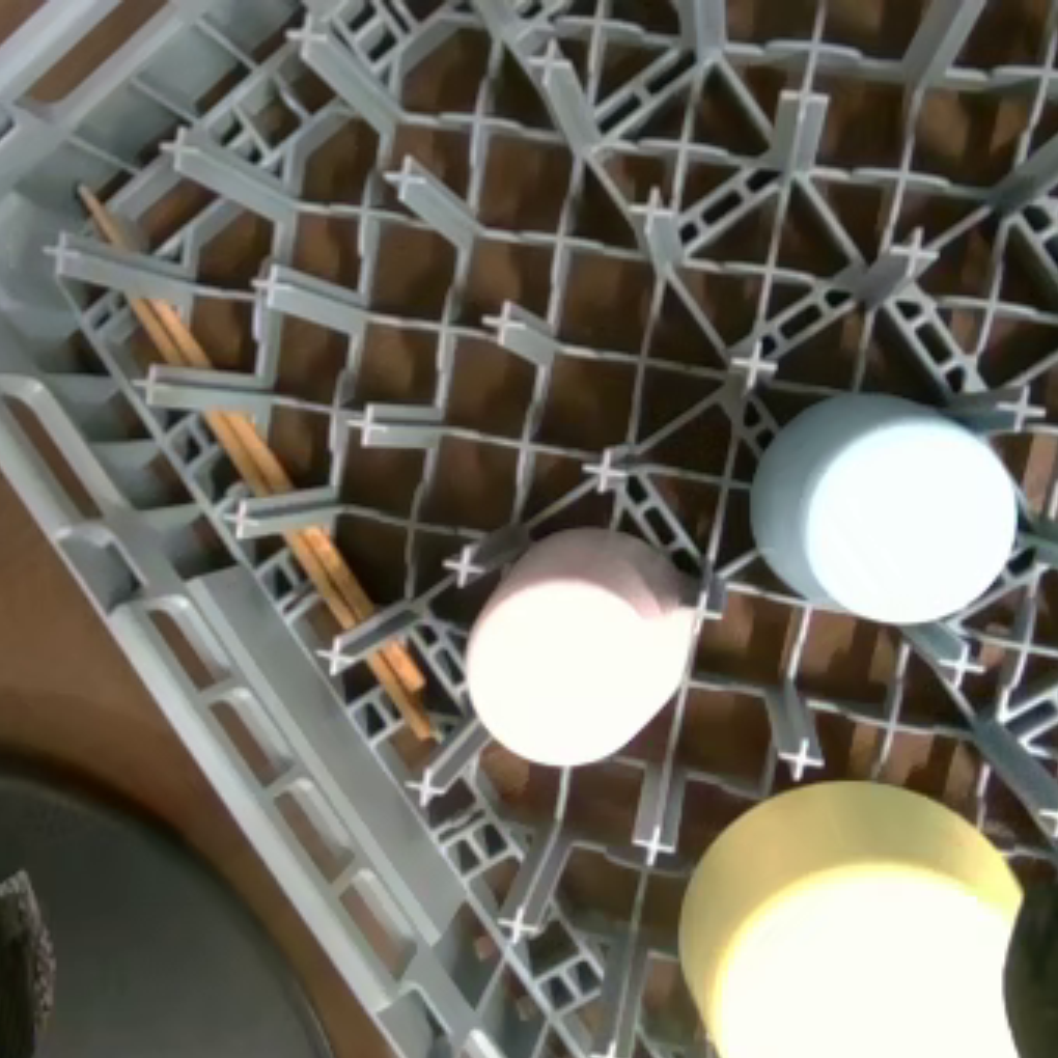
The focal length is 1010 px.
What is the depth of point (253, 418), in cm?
40.6
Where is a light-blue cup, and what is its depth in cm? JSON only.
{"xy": [885, 499], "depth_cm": 27.6}
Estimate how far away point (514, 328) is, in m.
0.354
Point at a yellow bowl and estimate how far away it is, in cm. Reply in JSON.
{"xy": [851, 903], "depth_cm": 30.5}
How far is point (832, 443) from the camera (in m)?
0.285
